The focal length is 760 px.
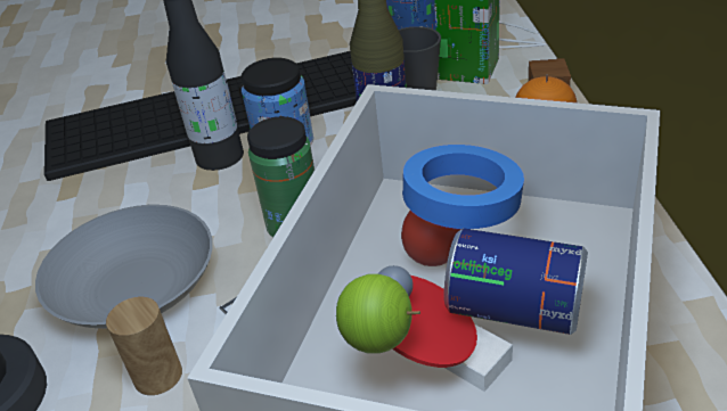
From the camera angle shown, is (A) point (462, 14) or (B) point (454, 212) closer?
(B) point (454, 212)

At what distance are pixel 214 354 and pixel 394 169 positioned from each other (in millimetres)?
380

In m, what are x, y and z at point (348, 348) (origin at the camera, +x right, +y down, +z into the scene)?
(-0.014, 0.129, 0.691)

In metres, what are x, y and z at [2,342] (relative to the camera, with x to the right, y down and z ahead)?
(-0.321, 0.122, 0.699)

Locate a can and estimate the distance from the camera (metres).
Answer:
[515, 280], 0.607 metres

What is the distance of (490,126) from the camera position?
791 mm

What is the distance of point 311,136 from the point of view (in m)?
0.944

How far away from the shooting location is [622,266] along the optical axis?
0.734 m

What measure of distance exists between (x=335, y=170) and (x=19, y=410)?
340 millimetres

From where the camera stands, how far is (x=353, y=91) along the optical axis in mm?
1014

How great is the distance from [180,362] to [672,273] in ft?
1.544

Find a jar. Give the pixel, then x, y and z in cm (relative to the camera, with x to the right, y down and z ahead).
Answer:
(279, 166), at (-8.1, -3.8, 74.8)

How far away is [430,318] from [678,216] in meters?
1.587

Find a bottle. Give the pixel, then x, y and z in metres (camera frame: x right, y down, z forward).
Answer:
(198,80), at (-0.182, -0.139, 0.857)

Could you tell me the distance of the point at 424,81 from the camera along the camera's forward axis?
3.183 feet

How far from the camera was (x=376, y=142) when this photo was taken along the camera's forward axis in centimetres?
84.0

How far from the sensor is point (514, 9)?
1.196 metres

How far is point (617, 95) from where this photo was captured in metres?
2.515
